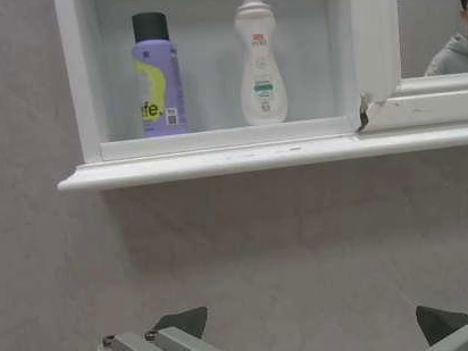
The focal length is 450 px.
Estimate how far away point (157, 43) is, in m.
0.443
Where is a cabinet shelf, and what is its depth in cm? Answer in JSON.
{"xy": [209, 157], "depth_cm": 44.4}
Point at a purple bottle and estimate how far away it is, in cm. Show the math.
Location: (157, 73)
Edges: (148, 13), (166, 134)
Apparent span = sqrt((166 - 148)^2 + (134 - 13)^2) = 122 px
Physical span: about 12.0 cm
Distance = focal length * physical span / apparent span = 450 * 12.0 / 122 = 44.3 cm
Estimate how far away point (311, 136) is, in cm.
46.5
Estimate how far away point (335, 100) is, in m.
0.546
